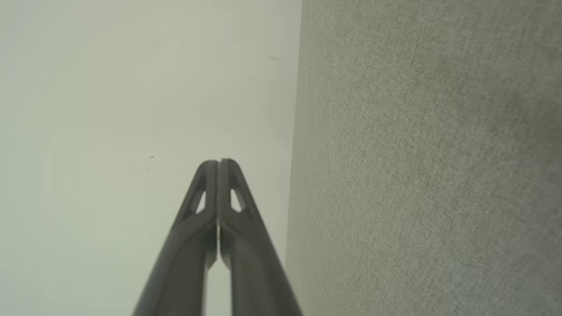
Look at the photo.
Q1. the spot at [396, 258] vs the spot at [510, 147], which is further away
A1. the spot at [396, 258]

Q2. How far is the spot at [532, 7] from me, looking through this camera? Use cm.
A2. about 13.1cm

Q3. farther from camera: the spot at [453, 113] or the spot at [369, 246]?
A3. the spot at [369, 246]

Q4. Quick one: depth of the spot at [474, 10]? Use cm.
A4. about 15.5cm

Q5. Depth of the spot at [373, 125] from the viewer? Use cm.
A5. about 24.5cm

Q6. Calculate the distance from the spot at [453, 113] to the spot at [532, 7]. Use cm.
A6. about 5.3cm

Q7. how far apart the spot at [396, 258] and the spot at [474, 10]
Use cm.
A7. about 14.5cm

